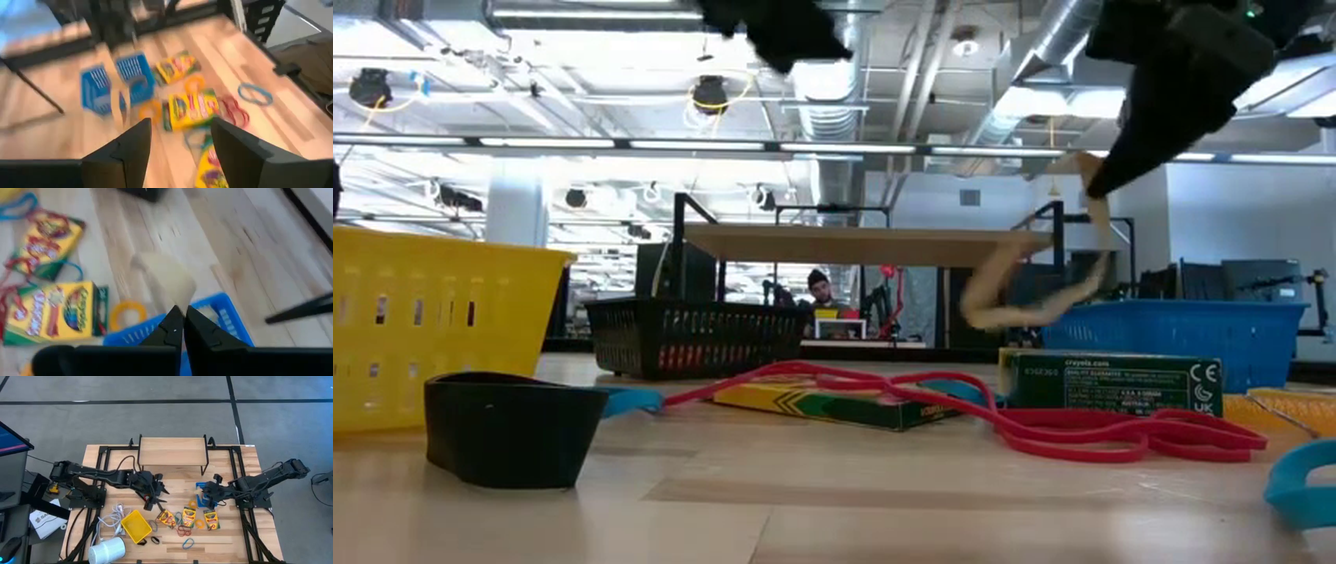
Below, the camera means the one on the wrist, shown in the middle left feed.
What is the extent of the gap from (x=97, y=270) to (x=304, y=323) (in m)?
0.34

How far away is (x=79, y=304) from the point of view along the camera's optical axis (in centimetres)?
21.6

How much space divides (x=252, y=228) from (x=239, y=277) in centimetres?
11.5

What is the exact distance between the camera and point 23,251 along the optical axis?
252 millimetres

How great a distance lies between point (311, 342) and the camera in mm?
259

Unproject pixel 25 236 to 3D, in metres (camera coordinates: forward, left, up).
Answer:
(0.262, 0.221, 0.074)

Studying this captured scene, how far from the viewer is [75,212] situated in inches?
11.86

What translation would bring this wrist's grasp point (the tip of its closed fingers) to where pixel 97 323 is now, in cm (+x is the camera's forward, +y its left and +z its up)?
(12.0, 10.5, -3.7)

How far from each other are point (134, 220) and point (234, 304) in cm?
22.7

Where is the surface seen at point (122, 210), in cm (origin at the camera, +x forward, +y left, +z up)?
(31.4, 8.2, 13.5)

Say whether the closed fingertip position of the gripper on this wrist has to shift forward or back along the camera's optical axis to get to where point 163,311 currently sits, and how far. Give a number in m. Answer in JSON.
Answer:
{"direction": "forward", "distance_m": 0.144}

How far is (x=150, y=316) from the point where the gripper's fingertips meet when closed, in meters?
0.15

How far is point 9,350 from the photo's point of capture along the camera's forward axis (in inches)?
8.36

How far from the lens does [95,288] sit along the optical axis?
24.0 cm

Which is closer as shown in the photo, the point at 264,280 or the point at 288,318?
the point at 288,318

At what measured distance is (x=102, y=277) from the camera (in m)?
0.26

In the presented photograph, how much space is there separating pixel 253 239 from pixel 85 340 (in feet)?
1.10

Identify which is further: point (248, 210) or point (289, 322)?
point (248, 210)

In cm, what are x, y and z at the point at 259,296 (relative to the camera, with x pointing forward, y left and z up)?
(27.8, -15.4, -2.1)

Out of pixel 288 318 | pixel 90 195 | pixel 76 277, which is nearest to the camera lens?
pixel 288 318

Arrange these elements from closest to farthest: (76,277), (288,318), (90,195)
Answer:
(288,318)
(76,277)
(90,195)

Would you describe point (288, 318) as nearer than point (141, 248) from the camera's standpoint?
Yes

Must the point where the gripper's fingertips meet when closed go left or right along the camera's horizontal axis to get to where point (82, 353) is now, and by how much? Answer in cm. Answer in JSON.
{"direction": "left", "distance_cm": 2.8}

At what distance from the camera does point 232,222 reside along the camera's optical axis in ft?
1.09

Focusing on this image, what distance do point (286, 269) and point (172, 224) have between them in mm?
223

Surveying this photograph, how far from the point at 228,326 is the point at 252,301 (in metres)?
0.09

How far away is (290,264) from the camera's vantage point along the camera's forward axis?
30.8 centimetres
